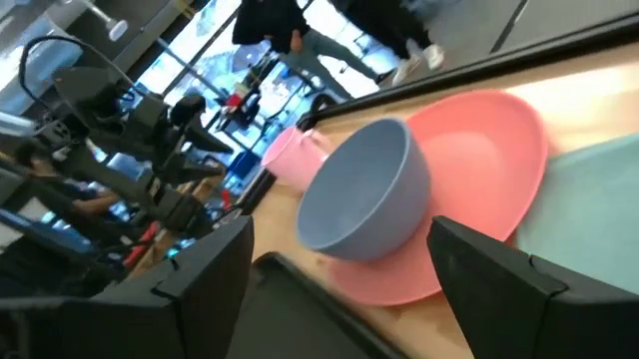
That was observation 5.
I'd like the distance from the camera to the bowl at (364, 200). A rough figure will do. 38 cm
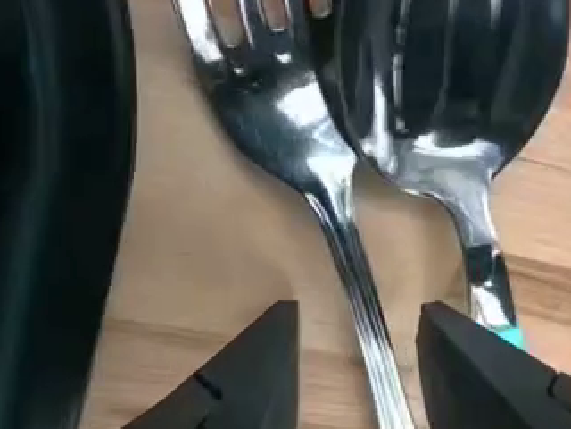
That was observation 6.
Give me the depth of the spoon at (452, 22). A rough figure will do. 9 cm
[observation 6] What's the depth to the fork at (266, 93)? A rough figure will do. 10 cm
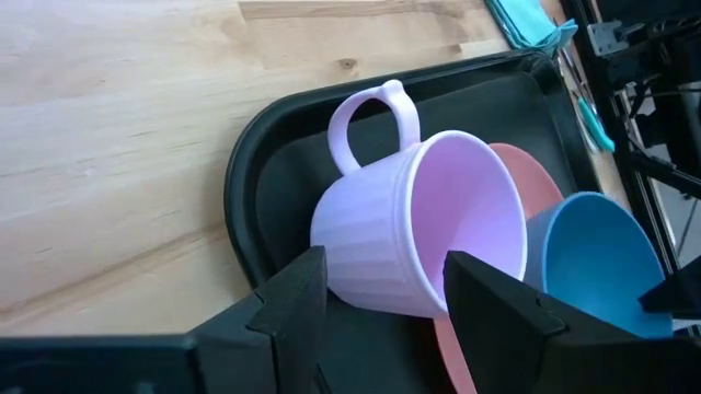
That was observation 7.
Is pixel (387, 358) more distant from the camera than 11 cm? yes
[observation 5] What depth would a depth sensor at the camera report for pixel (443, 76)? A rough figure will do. 44 cm
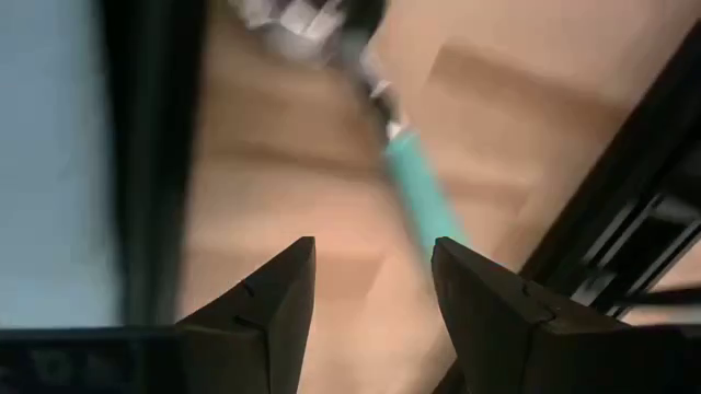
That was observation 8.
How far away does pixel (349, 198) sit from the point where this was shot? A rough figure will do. 13 cm
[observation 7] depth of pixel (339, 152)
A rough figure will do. 20 cm
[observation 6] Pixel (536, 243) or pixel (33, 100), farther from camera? pixel (536, 243)
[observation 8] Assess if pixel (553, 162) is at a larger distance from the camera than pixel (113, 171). yes
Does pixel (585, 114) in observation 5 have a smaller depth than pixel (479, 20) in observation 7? yes
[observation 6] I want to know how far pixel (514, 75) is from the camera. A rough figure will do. 10 cm
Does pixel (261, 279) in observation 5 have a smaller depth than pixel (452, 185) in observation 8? no
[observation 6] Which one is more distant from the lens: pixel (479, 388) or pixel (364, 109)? pixel (364, 109)
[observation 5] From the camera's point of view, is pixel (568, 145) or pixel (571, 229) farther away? pixel (568, 145)
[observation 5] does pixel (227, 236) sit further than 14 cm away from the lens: no
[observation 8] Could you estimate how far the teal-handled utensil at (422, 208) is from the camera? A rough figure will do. 14 cm
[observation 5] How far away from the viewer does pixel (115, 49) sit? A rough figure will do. 395 cm
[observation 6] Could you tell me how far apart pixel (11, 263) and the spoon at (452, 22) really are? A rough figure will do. 8 cm
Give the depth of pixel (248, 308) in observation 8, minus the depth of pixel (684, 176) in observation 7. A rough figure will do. -48 cm
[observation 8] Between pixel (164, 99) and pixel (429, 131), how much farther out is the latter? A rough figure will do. 3 cm
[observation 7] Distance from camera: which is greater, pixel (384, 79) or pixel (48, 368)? pixel (384, 79)
